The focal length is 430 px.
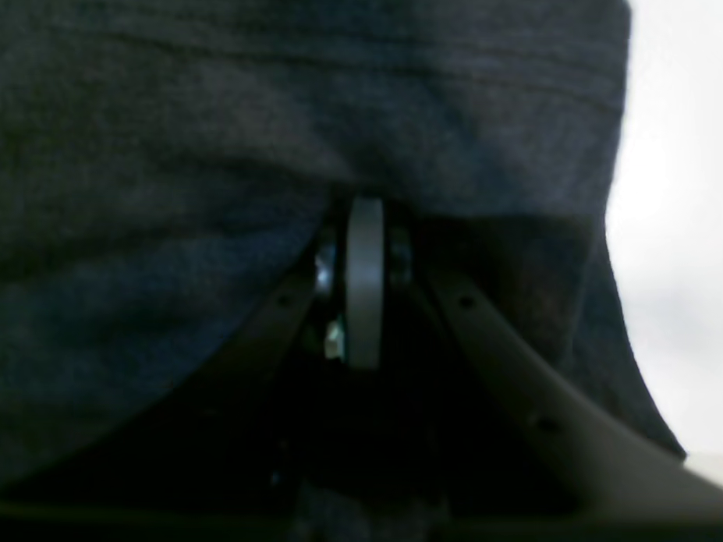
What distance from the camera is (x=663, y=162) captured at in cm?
9.8

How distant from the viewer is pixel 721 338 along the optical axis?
104 millimetres

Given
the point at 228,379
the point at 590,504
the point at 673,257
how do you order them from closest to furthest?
the point at 590,504
the point at 228,379
the point at 673,257

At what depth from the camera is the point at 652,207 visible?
0.101 metres

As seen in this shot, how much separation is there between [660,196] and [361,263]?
0.074m

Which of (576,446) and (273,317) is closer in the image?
(576,446)

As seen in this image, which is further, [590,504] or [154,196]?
[154,196]

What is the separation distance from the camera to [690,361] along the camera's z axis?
0.108 m

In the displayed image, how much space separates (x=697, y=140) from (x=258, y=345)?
10.6 centimetres

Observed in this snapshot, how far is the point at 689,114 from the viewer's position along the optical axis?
0.311ft

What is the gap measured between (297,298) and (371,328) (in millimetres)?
18

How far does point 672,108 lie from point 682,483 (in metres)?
0.085

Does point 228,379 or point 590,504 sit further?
point 228,379

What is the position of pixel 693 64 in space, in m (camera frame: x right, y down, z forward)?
(0.074, -0.046, 0.092)

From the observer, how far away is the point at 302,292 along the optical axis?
89mm

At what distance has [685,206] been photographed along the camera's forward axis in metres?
0.099

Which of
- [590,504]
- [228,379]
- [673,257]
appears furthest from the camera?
[673,257]

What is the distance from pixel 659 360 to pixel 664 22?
81 mm

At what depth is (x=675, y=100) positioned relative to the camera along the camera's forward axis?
9.5cm

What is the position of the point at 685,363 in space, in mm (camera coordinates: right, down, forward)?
(84, 24, 108)

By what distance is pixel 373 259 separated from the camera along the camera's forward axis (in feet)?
0.307

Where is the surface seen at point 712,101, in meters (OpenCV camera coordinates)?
(0.079, -0.038, 0.093)

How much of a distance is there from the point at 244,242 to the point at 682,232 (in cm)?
11.0
